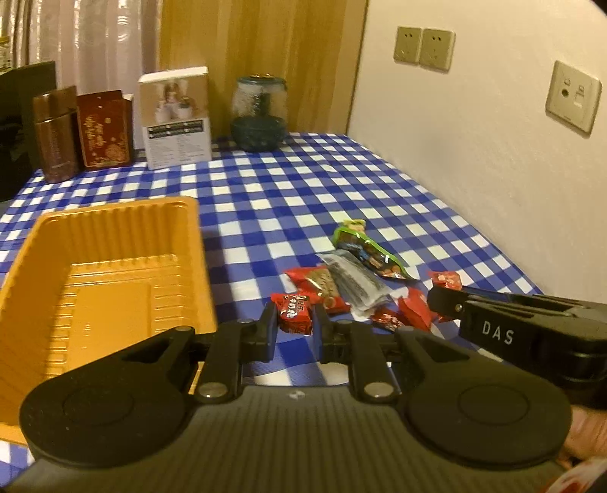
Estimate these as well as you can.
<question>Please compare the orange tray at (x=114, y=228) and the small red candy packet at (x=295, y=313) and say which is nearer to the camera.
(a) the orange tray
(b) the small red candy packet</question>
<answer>(b)</answer>
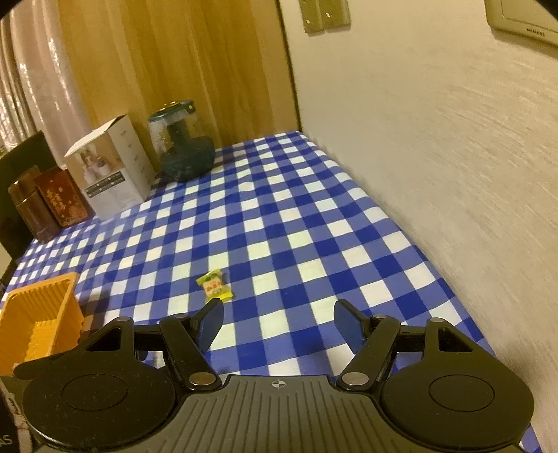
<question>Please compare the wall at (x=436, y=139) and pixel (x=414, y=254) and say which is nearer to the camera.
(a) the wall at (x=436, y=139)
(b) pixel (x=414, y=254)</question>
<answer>(a)</answer>
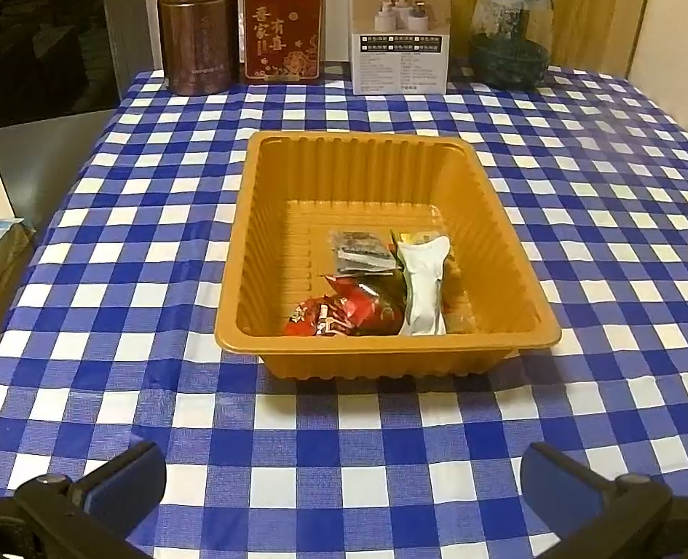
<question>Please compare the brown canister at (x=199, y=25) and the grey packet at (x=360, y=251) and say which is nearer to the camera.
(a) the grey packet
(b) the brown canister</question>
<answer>(a)</answer>
